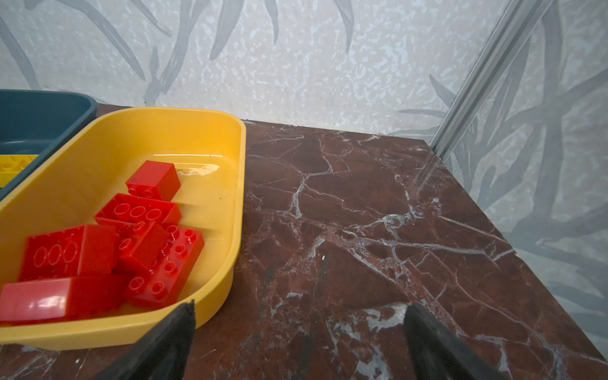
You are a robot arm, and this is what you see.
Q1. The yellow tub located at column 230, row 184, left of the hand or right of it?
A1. left

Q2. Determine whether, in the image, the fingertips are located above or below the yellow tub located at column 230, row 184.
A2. below

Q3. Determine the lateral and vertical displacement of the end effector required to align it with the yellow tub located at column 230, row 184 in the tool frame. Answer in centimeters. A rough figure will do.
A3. left 8 centimeters, down 3 centimeters

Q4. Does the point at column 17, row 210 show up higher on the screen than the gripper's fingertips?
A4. yes

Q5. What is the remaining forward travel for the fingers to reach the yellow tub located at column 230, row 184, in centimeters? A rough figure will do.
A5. 19 centimeters

